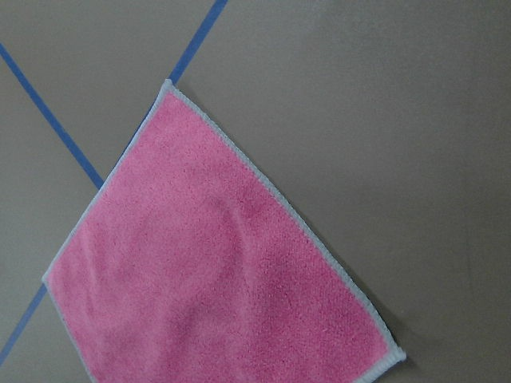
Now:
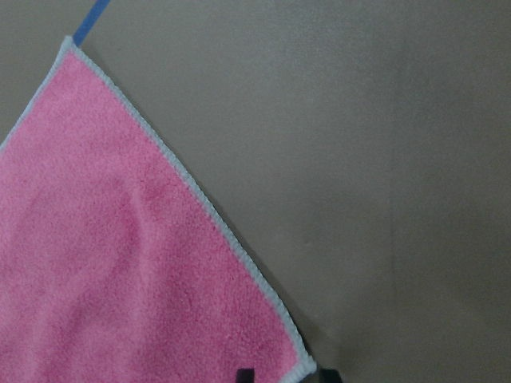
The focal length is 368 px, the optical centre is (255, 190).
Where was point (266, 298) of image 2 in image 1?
[357, 299]
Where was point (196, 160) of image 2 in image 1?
[288, 183]
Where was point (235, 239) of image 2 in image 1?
[327, 250]
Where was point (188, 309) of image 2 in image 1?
[288, 308]
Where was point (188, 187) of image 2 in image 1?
[282, 206]
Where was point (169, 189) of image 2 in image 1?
[266, 208]
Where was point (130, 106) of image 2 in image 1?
[226, 138]
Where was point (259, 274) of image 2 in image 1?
[350, 279]
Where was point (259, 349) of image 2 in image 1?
[352, 341]
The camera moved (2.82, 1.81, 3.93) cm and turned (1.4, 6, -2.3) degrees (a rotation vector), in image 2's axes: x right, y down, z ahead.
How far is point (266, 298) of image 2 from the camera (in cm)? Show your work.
In image 1: (357, 299)
Lens distortion: small
Corrected for the turn = (357, 299) rotated by (-1.4, -6, 2.3) degrees = (313, 309)
Shift in x = 313 - 266 = 47 px
Pixels from centre = 313 - 255 = 58 px
Depth = (focal length * move right - pixels from centre * move ahead) / shift = (368 * 2.82 - 58 * 3.93) / 47 = (1037.76 - 227.94) / 47 = 809.82 / 47 = 17.2 cm
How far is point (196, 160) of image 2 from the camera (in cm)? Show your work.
In image 1: (288, 183)
Lens distortion: small
Corrected for the turn = (288, 183) rotated by (-1.4, -6, 2.3) degrees = (249, 193)
Shift in x = 249 - 196 = 53 px
Pixels from centre = 249 - 255 = -6 px
Depth = (focal length * move right - pixels from centre * move ahead) / shift = (368 * 2.82 - (-6) * 3.93) / 53 = (1037.76 - (-23.58)) / 53 = 1061.34 / 53 = 20.0 cm
